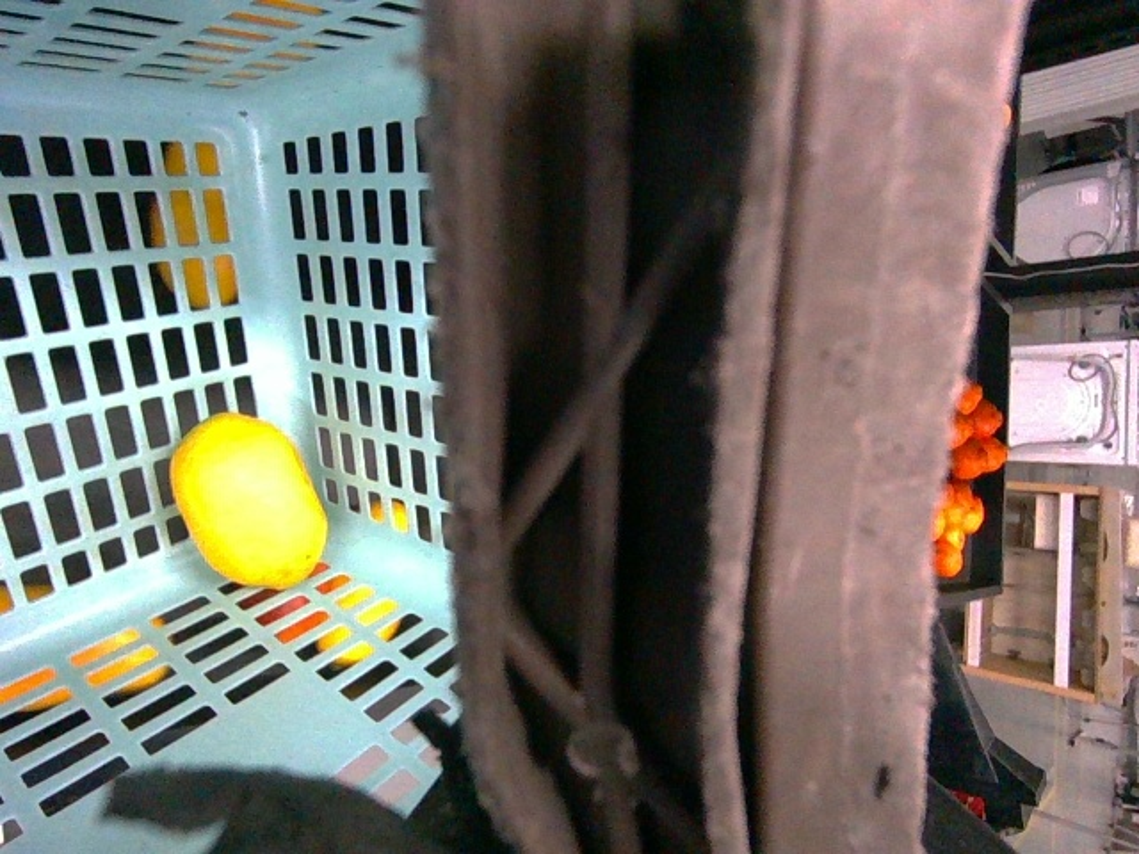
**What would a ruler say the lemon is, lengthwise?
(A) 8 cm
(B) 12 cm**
(A)

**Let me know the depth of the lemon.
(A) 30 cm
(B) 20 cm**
(A)

